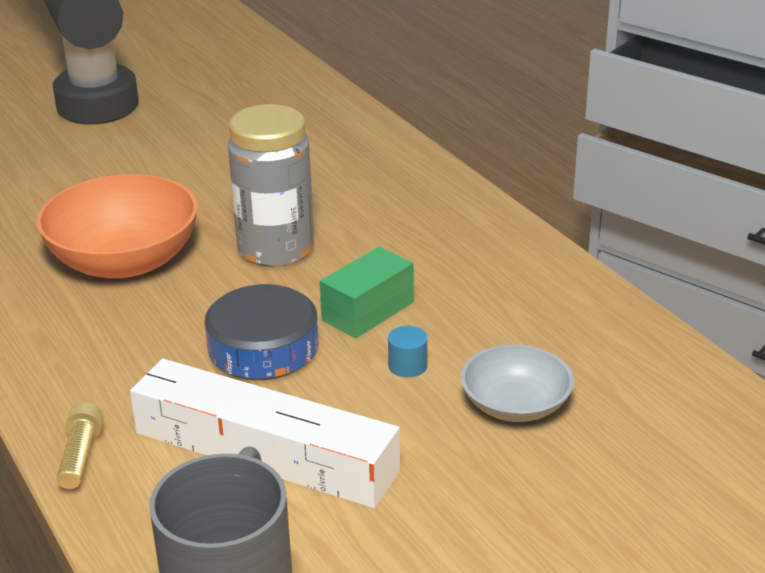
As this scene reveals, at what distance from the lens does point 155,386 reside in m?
0.899

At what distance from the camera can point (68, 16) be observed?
126.2cm

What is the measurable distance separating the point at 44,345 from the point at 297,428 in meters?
0.259

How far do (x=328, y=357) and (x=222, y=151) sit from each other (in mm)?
359

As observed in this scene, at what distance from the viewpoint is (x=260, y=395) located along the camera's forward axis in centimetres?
88.9

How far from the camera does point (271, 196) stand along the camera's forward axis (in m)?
1.054

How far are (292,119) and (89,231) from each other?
0.710 feet

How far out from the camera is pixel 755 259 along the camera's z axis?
6.754 ft

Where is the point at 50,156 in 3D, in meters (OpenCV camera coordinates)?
(-0.324, -0.127, 1.272)

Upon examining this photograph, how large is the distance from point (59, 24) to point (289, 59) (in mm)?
287

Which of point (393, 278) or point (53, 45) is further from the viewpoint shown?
point (53, 45)

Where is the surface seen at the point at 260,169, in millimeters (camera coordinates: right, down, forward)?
(-97, -94, 1040)

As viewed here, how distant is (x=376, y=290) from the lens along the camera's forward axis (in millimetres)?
1005

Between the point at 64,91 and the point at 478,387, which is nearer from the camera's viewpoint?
the point at 478,387

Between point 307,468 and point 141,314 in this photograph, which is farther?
point 141,314

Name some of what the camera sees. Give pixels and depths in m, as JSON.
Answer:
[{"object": "bolt", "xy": [78, 442], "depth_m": 0.882}, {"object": "cylinder", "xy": [407, 351], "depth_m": 0.954}]

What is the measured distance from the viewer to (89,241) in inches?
44.31

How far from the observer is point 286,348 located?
3.130 ft
